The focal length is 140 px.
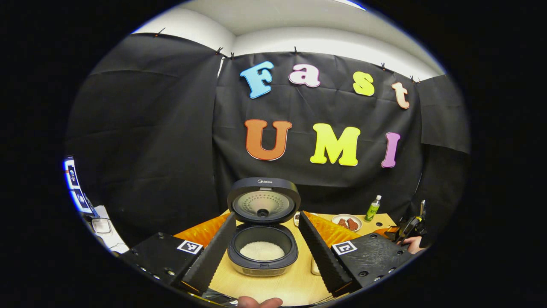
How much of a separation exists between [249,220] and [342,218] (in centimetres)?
55.9

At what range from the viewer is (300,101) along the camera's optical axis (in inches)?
33.27

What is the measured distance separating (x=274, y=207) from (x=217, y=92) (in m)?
0.959

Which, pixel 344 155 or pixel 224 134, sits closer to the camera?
pixel 344 155

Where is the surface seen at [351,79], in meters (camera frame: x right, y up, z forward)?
(0.572, 0.619, 0.712)

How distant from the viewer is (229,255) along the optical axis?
10.56 inches

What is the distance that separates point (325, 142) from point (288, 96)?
1.431 ft

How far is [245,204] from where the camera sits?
40.6 centimetres

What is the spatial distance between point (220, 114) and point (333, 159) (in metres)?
0.863

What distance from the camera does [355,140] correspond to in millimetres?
789

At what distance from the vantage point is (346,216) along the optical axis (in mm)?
656

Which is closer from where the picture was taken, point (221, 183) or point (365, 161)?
point (365, 161)

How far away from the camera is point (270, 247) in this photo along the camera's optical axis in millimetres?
414

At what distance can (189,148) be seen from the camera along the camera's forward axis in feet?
2.488

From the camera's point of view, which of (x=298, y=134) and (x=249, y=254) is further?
(x=298, y=134)

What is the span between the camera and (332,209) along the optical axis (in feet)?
2.835

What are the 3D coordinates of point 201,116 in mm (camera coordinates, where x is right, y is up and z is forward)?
(-482, 298, 805)
